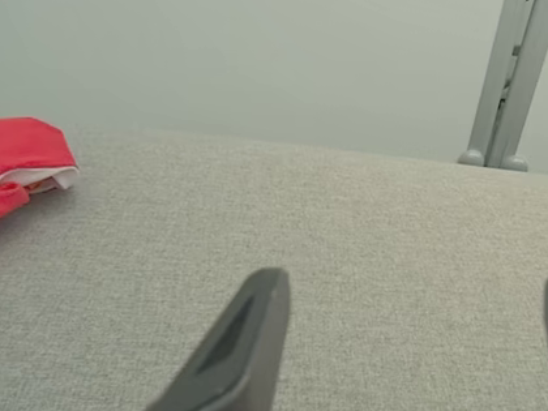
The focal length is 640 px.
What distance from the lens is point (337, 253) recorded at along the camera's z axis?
38.7 centimetres

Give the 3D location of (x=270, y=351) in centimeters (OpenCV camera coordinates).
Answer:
(0.0, 2.1, 9.1)

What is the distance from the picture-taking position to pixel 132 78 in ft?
3.01

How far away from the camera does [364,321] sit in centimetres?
33.3

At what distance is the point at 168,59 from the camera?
0.90m

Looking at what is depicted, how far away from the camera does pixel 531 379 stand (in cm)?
30.1

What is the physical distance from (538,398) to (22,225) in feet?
0.99

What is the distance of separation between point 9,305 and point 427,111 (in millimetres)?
702

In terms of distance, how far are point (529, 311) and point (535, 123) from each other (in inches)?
25.35

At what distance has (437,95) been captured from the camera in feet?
2.96

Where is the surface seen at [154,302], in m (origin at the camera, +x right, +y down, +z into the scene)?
(-0.059, 0.049, 0.338)

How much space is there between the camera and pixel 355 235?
409mm

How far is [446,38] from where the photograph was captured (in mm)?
864

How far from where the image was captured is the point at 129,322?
32.5 cm

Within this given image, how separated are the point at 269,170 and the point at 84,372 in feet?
0.77

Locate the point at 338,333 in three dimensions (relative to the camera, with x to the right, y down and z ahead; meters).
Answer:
(0.034, 0.065, 0.324)

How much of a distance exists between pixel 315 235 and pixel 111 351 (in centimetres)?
14.8
